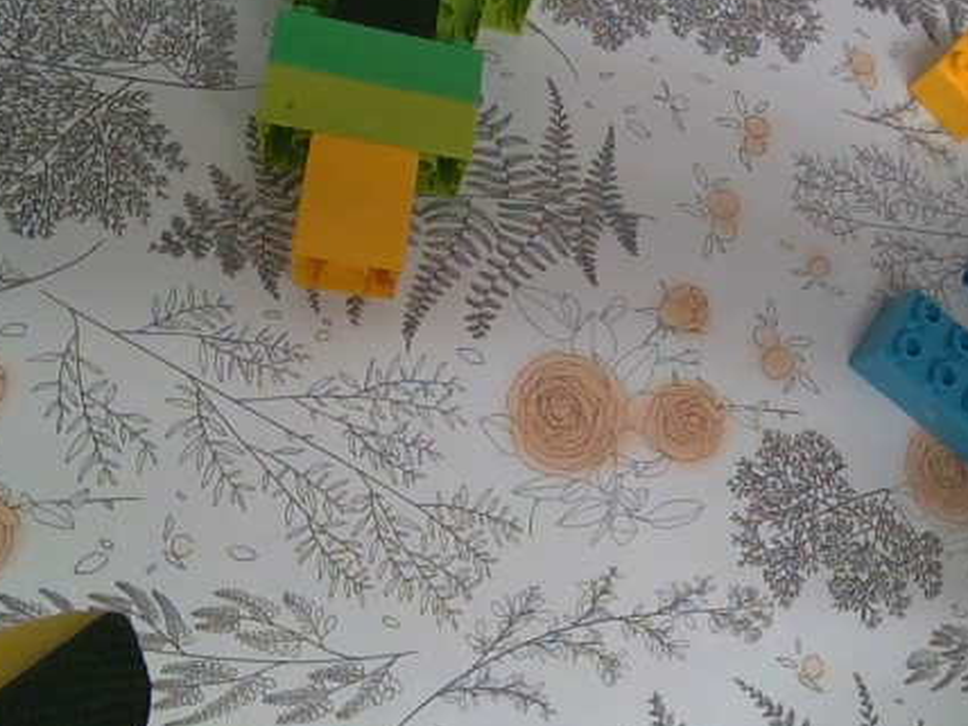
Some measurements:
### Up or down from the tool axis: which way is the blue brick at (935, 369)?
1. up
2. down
2

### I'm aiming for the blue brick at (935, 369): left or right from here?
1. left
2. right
2

